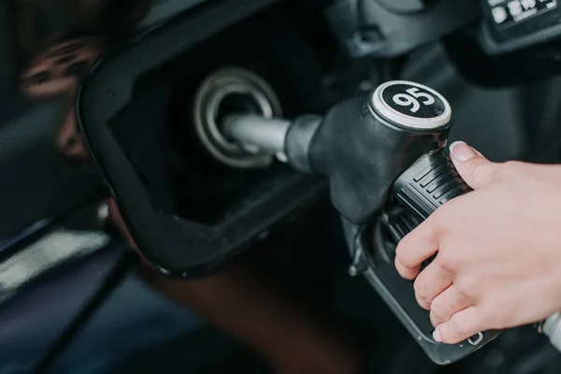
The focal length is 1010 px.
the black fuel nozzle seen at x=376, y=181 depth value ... 672 mm
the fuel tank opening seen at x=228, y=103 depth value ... 853 mm
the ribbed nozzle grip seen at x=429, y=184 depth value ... 664 mm
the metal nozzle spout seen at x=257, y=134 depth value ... 798 mm
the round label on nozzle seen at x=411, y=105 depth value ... 663 mm
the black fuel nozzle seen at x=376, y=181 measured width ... 87 mm
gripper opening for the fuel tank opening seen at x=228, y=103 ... 83 mm
